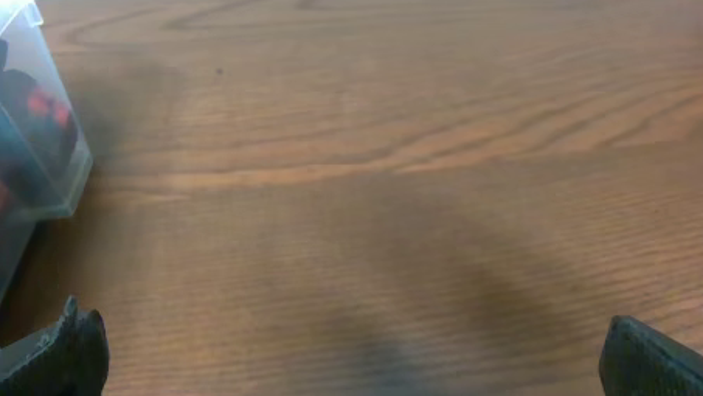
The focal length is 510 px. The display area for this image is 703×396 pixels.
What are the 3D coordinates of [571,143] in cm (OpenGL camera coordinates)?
(15.4, 3.8, -35.0)

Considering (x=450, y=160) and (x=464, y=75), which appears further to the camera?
(x=464, y=75)

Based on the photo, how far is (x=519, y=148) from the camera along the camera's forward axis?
351 millimetres

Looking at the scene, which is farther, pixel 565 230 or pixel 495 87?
pixel 495 87

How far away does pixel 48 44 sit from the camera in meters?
0.495

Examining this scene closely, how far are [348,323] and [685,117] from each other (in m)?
0.289

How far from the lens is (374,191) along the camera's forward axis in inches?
13.12

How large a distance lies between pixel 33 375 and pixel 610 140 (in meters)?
0.363

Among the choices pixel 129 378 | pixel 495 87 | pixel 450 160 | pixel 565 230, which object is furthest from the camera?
pixel 495 87

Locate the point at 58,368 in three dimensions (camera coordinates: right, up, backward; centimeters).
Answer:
(-4.7, -2.7, -8.1)

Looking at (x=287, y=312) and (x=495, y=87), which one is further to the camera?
(x=495, y=87)

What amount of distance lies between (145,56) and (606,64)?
1.348 ft

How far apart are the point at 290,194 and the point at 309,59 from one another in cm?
16.3

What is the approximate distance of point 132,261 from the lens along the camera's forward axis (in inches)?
12.15

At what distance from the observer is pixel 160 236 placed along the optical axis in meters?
0.320

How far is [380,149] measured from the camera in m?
0.360

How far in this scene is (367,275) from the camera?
29.0cm

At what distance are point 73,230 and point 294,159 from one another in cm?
15.2

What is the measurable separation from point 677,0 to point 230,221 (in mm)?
465

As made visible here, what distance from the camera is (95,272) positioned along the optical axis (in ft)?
0.998

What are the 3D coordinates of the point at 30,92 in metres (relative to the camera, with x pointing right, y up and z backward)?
(-0.192, 0.063, -0.297)

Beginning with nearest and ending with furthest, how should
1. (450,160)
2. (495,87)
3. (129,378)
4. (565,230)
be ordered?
1. (129,378)
2. (565,230)
3. (450,160)
4. (495,87)

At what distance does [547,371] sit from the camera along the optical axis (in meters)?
0.247
